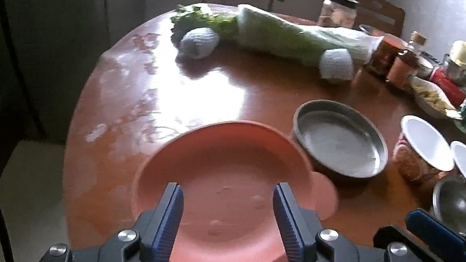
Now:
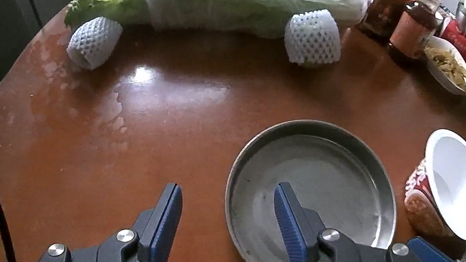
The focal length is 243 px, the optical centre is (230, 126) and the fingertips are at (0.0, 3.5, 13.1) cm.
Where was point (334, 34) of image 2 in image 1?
[349, 63]
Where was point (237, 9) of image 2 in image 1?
[293, 43]
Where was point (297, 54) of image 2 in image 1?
[327, 73]
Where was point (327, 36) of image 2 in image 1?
[345, 63]
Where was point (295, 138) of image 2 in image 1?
[323, 112]
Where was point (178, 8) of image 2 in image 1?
[258, 35]
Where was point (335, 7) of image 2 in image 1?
[351, 49]
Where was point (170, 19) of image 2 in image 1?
[250, 42]
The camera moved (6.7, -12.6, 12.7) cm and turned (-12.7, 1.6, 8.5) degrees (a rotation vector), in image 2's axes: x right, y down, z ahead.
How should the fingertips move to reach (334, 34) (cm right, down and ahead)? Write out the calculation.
Match in image 1: (349, 63)
Lens distortion: too large to triangulate
Depth by eye ~ 23.0 cm
Right of the camera ~ 11.2 cm
Down from the camera ~ -9.8 cm
From the fingertips = (right, down, depth) - fingertips = (11.2, -9.8, 23.0) - (0.0, 3.5, 13.1) = (11.2, -13.3, 9.9) cm
Between the fingers? no
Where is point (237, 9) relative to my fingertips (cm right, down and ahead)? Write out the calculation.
Match in image 1: (293, 43)
Lens distortion: large, but it mostly cancels out here
Without the rotation = (293, 43) rotated by (12.7, -1.6, -8.5) degrees = (274, -32)
Parallax in y = -32 - 9 = -41 px
Pixels from centre = -32 - 126 = -158 px
Depth = (focal length * move down - pixels from centre * move ahead) / parallax = (243 * (-12.6) - (-158) * 12.7) / (-41) = (-3061.8 - (-2006.6)) / (-41) = -1055.2 / (-41) = 25.7 cm
Right of the camera ~ 0.8 cm
Down from the camera ~ -13.5 cm
From the fingertips = (right, down, depth) - fingertips = (0.8, -13.5, 25.7) - (0.0, 3.5, 13.1) = (0.8, -17.0, 12.6) cm
Between the fingers? no
